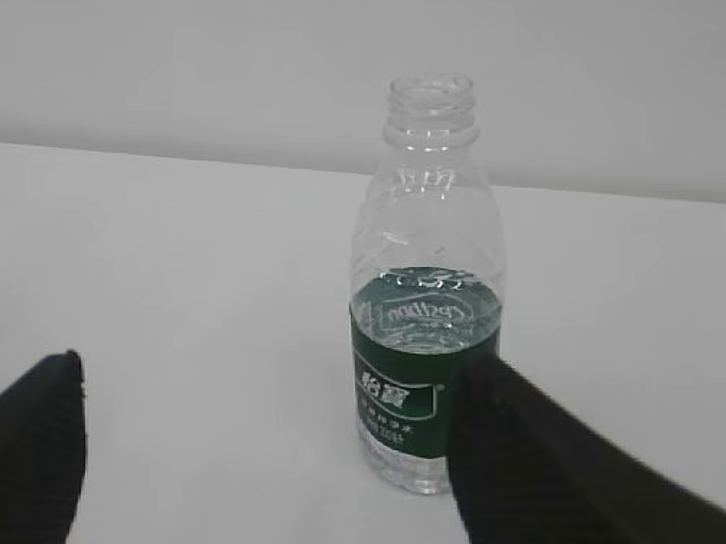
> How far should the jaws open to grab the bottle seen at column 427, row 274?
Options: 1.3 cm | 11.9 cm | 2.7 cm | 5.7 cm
5.7 cm
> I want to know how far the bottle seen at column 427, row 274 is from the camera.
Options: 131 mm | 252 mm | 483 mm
252 mm
